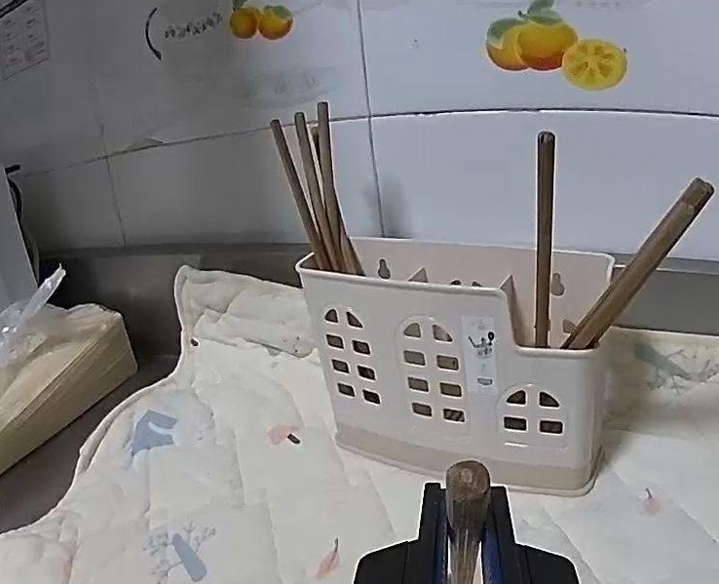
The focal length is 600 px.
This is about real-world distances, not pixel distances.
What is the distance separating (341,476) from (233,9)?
1.299 ft

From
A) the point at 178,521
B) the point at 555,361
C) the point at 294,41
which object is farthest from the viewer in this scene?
the point at 294,41

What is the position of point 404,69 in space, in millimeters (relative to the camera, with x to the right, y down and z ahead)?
(30, -170, 437)

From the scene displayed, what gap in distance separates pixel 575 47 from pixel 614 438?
279 millimetres

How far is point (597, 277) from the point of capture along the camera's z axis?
1.109 ft

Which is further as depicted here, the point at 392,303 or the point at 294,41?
the point at 294,41

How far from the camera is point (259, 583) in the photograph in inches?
12.74

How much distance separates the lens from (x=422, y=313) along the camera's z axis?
13.44 inches

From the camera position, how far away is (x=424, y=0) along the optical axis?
408mm

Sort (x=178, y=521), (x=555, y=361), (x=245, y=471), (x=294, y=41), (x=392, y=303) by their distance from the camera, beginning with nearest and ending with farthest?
(x=555, y=361)
(x=392, y=303)
(x=178, y=521)
(x=245, y=471)
(x=294, y=41)

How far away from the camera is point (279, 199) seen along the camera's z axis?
53.7 centimetres

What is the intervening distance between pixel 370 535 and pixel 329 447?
0.101 m

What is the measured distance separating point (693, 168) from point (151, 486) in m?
0.459

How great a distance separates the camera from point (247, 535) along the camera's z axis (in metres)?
0.363

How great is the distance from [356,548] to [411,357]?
122 mm

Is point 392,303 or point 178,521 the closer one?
point 392,303

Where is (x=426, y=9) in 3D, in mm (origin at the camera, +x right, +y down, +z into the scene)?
(42, -211, 410)

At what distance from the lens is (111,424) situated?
18.95 inches

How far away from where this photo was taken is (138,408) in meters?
0.498

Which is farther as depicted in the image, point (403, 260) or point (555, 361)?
point (403, 260)

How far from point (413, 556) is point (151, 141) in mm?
575

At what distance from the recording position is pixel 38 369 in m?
0.538

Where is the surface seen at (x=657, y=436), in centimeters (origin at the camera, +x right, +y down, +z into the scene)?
(20.8, 10.0, 37.6)
